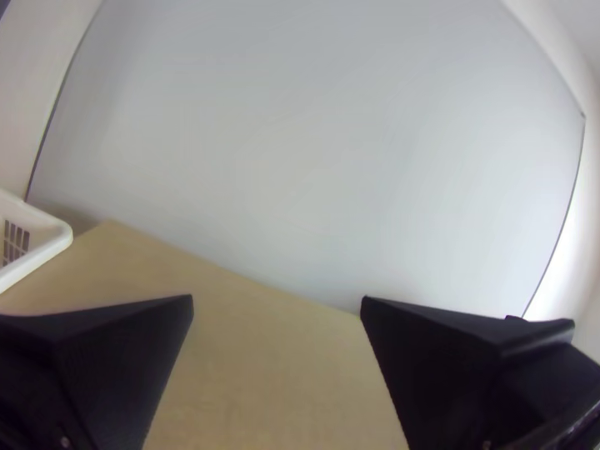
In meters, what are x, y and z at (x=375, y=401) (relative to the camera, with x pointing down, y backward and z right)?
(0.248, -0.343, 0.112)

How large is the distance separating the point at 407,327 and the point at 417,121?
732mm

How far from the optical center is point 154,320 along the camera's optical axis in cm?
7.2

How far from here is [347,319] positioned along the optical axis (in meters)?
0.597

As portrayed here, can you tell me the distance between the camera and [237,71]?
1.926 ft

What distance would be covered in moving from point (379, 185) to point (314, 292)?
1.060 feet

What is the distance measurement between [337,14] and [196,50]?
0.361 m

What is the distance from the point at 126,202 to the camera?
612 millimetres

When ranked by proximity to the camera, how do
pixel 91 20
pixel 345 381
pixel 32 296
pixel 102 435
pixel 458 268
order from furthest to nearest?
1. pixel 458 268
2. pixel 91 20
3. pixel 345 381
4. pixel 32 296
5. pixel 102 435

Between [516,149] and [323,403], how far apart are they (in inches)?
38.36

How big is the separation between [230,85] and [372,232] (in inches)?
19.85

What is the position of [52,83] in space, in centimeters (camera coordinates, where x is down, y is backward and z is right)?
(-40.6, -50.3, -67.6)

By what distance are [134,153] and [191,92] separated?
0.199 meters

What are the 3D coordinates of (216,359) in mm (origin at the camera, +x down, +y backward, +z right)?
(156, -296, -94)

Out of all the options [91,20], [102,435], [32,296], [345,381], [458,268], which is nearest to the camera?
[102,435]

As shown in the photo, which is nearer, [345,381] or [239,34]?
[345,381]

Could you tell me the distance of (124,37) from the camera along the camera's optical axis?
0.515 meters

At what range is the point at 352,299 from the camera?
77.0 cm

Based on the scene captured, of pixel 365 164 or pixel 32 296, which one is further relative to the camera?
pixel 365 164

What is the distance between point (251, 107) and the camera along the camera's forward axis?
613mm

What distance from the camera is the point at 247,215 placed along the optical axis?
67.0cm

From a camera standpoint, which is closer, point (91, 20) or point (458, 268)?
point (91, 20)

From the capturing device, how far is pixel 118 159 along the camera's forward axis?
58.6cm
